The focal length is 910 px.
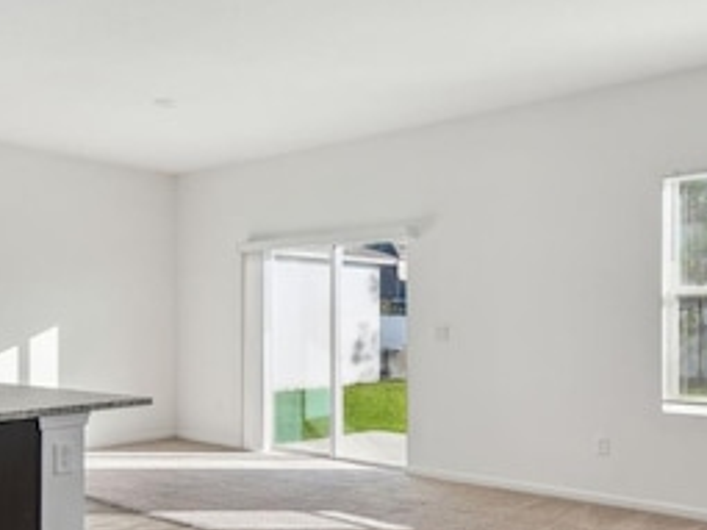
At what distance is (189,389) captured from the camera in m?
8.57

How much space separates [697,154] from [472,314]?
185cm

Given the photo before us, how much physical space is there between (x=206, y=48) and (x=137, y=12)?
596 millimetres

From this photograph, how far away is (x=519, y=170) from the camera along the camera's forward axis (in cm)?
631

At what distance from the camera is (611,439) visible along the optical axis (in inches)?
226

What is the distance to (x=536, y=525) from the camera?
16.9ft

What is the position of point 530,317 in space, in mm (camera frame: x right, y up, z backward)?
(1195, -371, -6173)

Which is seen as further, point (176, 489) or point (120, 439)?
point (120, 439)

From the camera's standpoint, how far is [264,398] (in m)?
7.95

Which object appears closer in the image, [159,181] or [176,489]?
[176,489]

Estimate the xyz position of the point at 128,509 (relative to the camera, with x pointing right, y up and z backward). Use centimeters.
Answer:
(-140, -153, -552)

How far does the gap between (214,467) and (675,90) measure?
4239mm

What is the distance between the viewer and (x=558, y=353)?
6016mm

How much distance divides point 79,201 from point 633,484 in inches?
202

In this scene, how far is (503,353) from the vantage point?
20.7ft

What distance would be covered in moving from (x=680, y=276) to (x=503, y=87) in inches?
63.5

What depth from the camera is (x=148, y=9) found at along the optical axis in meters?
4.49

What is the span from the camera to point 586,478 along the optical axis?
5830 mm

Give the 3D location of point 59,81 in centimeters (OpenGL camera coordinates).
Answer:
(-181, 111, -566)

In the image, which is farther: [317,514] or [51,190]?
[51,190]

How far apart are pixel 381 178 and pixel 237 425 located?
2.63 m
